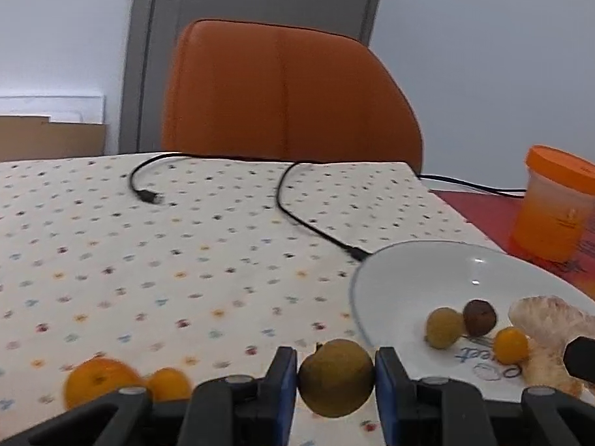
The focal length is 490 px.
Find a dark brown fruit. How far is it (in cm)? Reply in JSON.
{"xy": [479, 317], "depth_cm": 32.5}
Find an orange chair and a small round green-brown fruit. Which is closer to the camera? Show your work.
Orange chair: pixel (289, 92), depth ≈ 74.2 cm
Small round green-brown fruit: pixel (336, 377), depth ≈ 14.1 cm
Depths: 14.1 < 74.2
Closer to the camera: small round green-brown fruit
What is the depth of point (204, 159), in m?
0.54
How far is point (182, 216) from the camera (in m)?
0.41
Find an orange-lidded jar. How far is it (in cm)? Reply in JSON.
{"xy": [563, 203], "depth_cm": 47.9}
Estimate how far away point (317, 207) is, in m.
0.49
